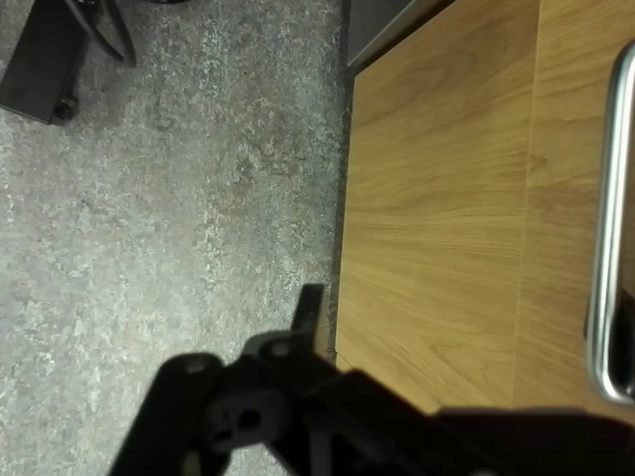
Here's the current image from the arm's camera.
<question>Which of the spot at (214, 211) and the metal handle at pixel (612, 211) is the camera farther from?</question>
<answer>The spot at (214, 211)</answer>
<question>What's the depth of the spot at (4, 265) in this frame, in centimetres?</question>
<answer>Around 77.9 cm</answer>
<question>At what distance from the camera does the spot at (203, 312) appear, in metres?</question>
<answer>Around 0.861 m</answer>
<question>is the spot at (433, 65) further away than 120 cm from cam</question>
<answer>Nope</answer>
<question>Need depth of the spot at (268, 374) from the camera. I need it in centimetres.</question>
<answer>Around 10.9 cm</answer>
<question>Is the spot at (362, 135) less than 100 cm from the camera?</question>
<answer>Yep</answer>
